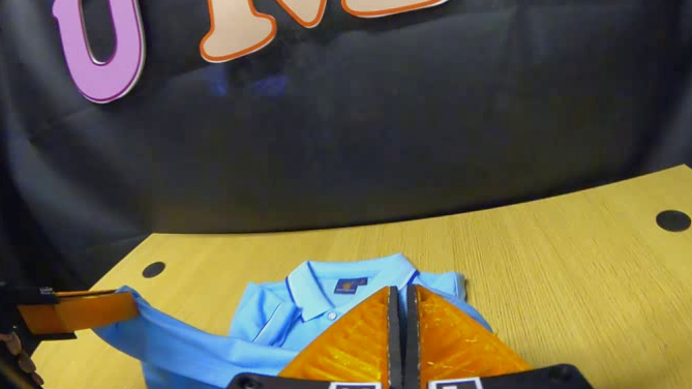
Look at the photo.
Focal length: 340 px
estimated depth of the collar at (338, 277): 427 mm.
depth to the surface at (364, 79): 389 mm.
the collar at (338, 277) ↔ the surface at (601, 153) distance: 444 mm.
the surface at (601, 153) vs the surface at (221, 250) farther: The surface at (221, 250).
